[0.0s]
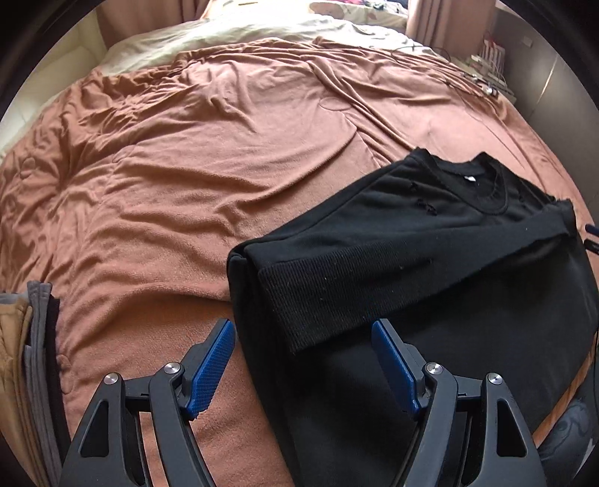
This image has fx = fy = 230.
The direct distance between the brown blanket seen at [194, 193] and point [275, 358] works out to 19.0cm.
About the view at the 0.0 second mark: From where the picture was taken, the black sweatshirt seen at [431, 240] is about 15.3cm away.
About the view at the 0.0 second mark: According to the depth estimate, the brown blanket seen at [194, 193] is 22.7cm from the camera.
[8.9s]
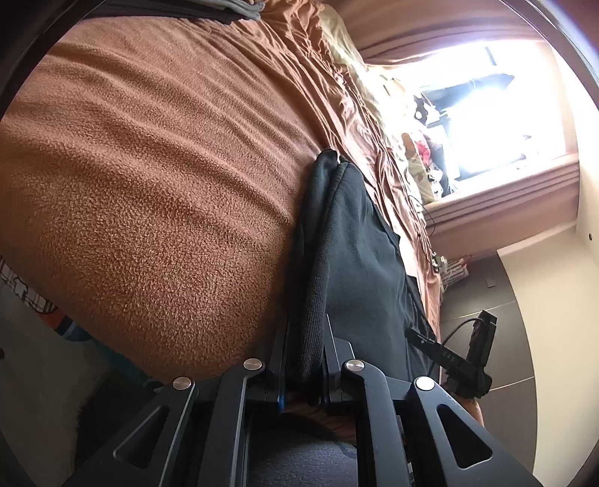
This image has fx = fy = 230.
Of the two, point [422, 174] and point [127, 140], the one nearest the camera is point [127, 140].
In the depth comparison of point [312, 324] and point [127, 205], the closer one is point [127, 205].
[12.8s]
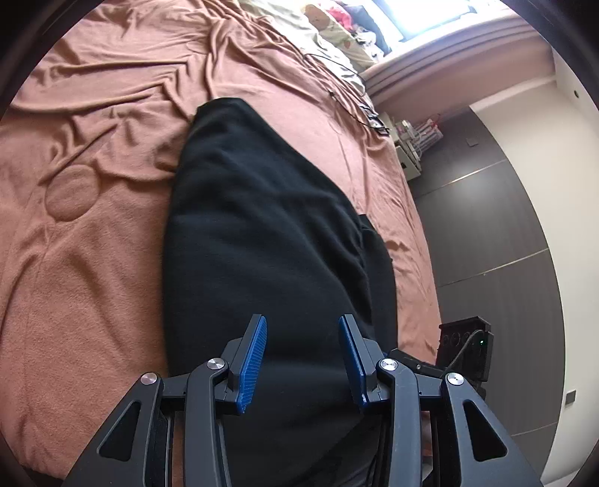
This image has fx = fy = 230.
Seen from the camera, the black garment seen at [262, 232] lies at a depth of 18.3cm.
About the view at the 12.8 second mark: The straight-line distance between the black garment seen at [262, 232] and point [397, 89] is 168.8cm.
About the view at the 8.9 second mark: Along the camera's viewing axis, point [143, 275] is 7.3cm out.
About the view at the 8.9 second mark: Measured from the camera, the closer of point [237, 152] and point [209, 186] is point [209, 186].
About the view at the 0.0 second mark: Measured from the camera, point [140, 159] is 26.5cm away.
